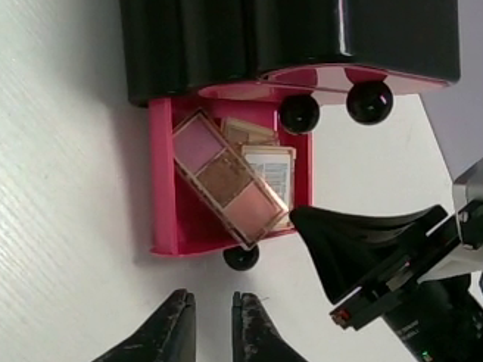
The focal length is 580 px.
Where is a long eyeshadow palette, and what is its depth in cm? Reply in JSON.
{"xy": [224, 181], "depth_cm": 43.4}
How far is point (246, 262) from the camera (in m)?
0.48
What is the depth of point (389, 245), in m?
0.37
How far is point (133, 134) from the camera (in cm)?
42.7
